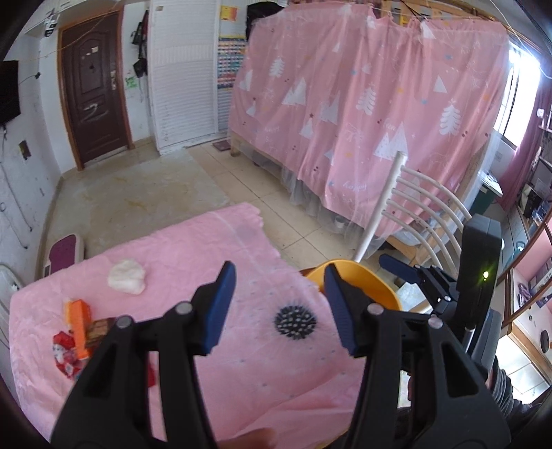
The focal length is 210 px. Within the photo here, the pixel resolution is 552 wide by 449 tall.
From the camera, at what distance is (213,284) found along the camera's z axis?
0.310 feet

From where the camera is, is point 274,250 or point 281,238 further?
point 281,238

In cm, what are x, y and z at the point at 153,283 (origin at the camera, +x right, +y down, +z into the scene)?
(-17.7, 9.1, 25.0)

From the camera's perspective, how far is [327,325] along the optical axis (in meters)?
0.23

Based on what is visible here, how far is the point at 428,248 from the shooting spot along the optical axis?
447mm

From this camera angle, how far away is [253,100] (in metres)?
1.58

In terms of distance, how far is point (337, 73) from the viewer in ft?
3.41

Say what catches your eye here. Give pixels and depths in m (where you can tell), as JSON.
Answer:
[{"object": "wrinkled pink cloth", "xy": [207, 248], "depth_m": 0.301}, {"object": "black spiky ball", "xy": [295, 323], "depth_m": 0.232}, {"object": "white wad", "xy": [126, 277], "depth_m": 0.217}, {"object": "orange carton", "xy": [80, 324]}]

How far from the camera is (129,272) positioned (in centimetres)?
22.6

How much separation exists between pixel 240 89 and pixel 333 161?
1.14 meters

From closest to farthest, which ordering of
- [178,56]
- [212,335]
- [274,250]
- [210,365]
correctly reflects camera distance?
[212,335] → [210,365] → [274,250] → [178,56]

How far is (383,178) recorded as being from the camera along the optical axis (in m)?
1.06

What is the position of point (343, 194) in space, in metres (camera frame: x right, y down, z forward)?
(0.380, -0.136, 1.212)

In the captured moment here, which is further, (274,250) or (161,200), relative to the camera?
(161,200)

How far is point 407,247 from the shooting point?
100.4cm

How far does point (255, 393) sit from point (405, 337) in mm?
188

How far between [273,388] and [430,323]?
189 mm

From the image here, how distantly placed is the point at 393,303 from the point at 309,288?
9.49 inches
